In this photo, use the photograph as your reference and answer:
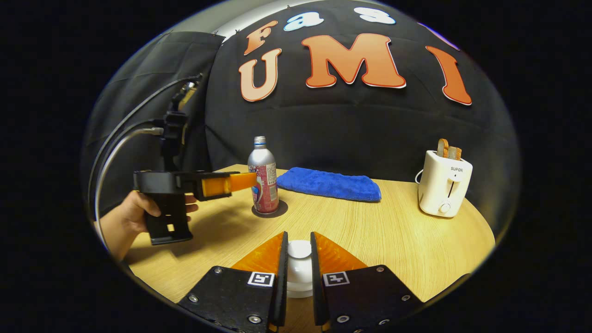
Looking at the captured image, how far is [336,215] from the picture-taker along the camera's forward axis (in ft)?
1.068

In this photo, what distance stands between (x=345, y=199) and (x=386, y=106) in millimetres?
370

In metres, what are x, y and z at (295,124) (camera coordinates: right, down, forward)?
(-0.009, -0.214, 0.583)

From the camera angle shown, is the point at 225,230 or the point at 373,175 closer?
the point at 225,230

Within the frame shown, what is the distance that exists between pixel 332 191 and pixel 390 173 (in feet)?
0.830

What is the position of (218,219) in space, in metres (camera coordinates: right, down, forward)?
(-0.193, 0.138, 0.308)

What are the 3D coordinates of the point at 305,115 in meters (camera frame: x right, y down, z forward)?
(0.029, -0.243, 0.550)

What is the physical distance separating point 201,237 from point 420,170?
699 mm

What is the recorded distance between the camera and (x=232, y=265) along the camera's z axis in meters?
0.176

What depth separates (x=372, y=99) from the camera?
39.8 cm

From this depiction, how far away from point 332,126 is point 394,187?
1.110 feet

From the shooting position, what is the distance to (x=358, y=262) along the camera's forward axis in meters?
0.085

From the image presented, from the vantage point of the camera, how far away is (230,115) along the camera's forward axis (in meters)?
0.755

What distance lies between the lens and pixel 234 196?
43.6cm

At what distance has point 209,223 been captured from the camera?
0.287 metres

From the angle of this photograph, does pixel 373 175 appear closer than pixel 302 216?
No

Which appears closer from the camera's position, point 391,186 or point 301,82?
point 391,186

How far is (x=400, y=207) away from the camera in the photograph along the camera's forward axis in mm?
314

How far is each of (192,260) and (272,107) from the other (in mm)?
675

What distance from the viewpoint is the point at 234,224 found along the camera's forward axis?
29.5 centimetres

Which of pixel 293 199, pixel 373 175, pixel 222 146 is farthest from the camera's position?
pixel 222 146

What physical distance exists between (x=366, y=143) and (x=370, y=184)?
16.6 centimetres

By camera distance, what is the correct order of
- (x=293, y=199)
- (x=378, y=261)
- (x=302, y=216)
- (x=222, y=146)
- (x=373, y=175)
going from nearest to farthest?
1. (x=378, y=261)
2. (x=302, y=216)
3. (x=293, y=199)
4. (x=373, y=175)
5. (x=222, y=146)
